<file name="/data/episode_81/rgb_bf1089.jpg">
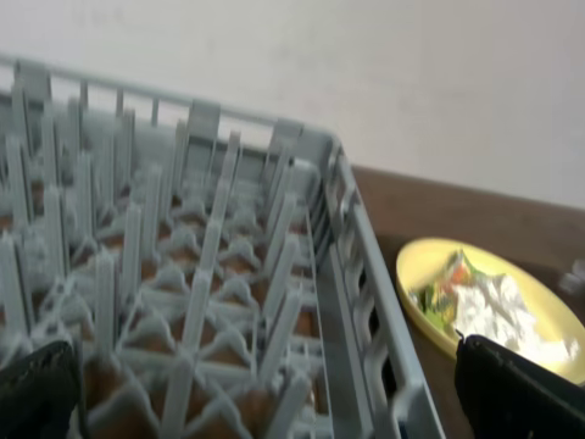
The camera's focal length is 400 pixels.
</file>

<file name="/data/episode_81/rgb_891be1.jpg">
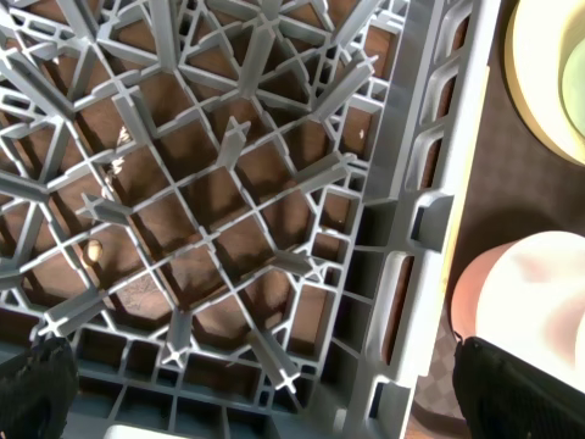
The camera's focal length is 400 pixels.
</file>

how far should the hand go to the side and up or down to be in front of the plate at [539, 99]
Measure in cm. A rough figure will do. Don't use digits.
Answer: right twenty-one centimetres and up two centimetres
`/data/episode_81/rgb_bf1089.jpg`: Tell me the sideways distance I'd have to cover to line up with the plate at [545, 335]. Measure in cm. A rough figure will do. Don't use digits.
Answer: right twenty-seven centimetres
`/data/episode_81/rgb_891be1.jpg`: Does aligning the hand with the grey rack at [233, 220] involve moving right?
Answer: no
